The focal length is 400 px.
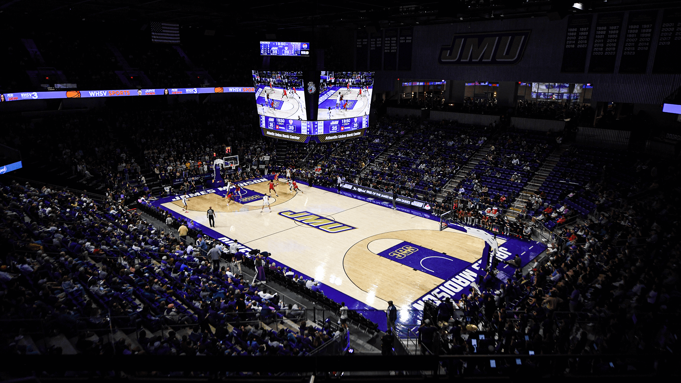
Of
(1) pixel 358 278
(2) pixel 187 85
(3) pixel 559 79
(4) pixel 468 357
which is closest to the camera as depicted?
(4) pixel 468 357

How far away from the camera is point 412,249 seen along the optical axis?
63.0ft

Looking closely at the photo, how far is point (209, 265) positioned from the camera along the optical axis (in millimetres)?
15344

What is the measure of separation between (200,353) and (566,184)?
845 inches

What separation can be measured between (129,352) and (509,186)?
22.3m

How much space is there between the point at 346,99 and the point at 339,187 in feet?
29.4

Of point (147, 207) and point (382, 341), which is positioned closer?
point (382, 341)

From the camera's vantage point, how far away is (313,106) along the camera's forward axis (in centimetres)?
2073

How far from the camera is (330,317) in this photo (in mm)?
12672

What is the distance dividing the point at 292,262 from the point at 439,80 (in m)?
22.9

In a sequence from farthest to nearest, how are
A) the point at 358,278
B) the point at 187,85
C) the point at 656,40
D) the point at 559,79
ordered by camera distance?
the point at 187,85
the point at 559,79
the point at 656,40
the point at 358,278

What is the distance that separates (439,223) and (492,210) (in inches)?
117

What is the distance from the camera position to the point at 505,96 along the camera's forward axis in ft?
113

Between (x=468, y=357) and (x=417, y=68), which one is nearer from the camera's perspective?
(x=468, y=357)

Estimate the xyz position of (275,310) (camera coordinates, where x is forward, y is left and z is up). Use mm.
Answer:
(10805, 1777, -3258)

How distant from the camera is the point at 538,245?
19.5 meters

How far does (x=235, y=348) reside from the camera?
9.09 metres

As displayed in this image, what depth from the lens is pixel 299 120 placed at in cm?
2120

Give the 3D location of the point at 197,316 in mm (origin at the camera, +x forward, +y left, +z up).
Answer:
(10531, 3808, -3327)

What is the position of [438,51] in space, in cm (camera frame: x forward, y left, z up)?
(3241, -803, 1146)

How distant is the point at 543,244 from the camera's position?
19.6 meters

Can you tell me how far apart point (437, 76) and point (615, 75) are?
1236cm

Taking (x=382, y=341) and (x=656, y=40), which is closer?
(x=382, y=341)
